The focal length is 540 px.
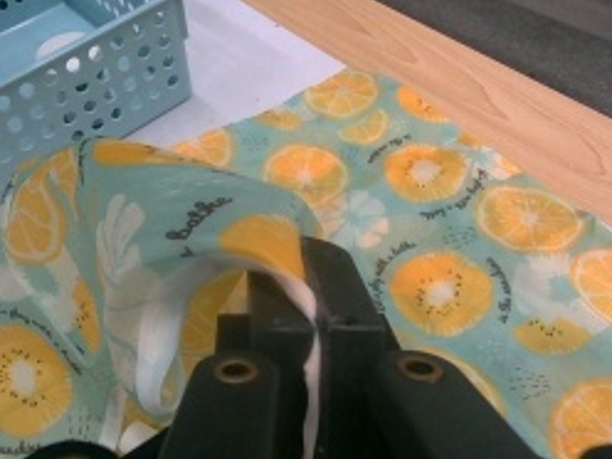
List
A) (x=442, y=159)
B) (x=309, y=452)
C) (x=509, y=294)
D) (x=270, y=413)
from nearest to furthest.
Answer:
1. (x=270, y=413)
2. (x=309, y=452)
3. (x=509, y=294)
4. (x=442, y=159)

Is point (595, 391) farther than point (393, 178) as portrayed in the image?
No

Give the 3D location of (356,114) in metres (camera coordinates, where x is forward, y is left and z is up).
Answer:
(0.354, -0.031, 0.073)

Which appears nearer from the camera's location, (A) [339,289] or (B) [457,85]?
(A) [339,289]

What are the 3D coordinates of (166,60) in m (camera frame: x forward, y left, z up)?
(0.345, 0.091, 0.110)

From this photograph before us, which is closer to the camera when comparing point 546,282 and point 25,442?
point 25,442

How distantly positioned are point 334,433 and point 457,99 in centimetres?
35.7

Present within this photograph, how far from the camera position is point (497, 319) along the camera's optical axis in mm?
268

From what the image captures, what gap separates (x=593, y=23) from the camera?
1474mm

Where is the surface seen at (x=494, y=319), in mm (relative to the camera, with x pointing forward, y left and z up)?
(268, -90, -44)

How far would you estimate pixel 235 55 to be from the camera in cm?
40.8

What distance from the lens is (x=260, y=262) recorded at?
97mm

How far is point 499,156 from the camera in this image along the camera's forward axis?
1.081 feet

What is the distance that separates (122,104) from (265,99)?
0.322ft

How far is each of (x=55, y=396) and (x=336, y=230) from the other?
167 mm

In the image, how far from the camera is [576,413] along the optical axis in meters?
0.241

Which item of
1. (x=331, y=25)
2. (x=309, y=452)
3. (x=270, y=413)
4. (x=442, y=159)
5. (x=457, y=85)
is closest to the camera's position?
(x=270, y=413)

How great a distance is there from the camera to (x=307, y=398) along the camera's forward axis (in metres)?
0.081

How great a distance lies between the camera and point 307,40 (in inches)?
17.62

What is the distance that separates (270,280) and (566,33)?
5.235 feet

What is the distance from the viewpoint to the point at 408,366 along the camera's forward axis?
2.93 inches

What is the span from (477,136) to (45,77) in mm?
274

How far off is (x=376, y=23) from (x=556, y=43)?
3.818ft
